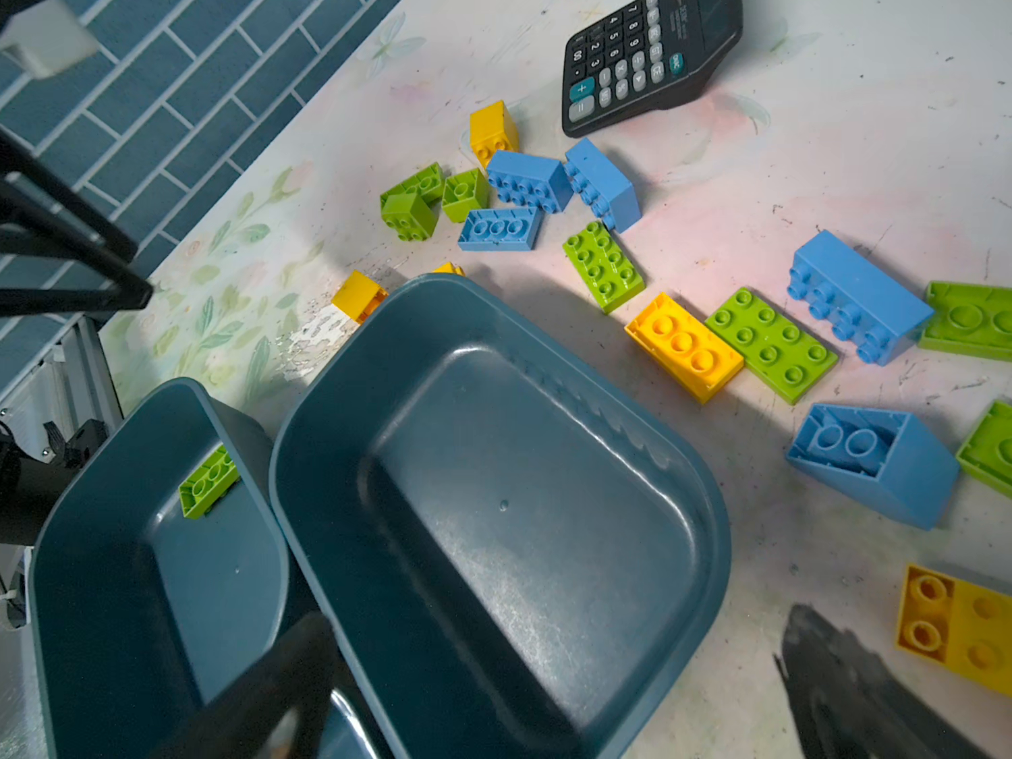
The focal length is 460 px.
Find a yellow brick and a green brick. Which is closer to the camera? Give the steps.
Yellow brick: pixel (676, 339), depth ≈ 27.0 cm
Green brick: pixel (789, 358), depth ≈ 24.2 cm
Comparison: 24.2 < 27.0
Closer to the camera: green brick
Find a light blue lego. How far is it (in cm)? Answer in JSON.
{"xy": [874, 453], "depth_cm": 19.3}
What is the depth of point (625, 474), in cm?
25.5
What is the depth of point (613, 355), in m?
0.29
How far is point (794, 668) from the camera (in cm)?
9.1
